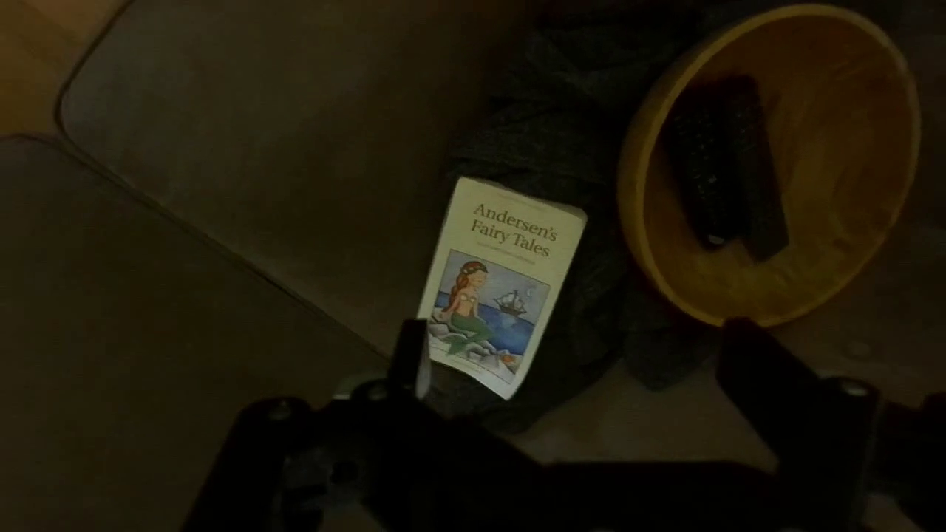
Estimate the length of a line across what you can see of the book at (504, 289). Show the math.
Actual span ≈ 12.6 cm
Opposite edges: (432, 263), (552, 307)
Span in pixels = √((552 - 432)² + (307 - 263)²) = 128 px
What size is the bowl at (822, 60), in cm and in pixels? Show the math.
Actual span ≈ 27.4 cm
Opposite edges: (639, 264), (906, 64)
Span in pixels = √((906 - 639)² + (264 - 64)²) = 334 px
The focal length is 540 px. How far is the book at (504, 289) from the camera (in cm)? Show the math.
Depth = focal length · actual span / span in pixels = 540 · 12.6 / 128 = 53.2 cm
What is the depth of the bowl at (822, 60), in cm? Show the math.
Depth = focal length · actual span / span in pixels = 540 · 27.4 / 334 = 44.3 cm
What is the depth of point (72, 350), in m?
0.49
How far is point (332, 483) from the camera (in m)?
0.11
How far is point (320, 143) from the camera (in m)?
0.51
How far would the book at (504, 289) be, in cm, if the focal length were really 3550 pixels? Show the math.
Depth = focal length · actual span / span in pixels = 3550 · 12.6 / 128 = 349.5 cm
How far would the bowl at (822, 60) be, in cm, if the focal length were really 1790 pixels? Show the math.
Depth = focal length · actual span / span in pixels = 1790 · 27.4 / 334 = 146.8 cm
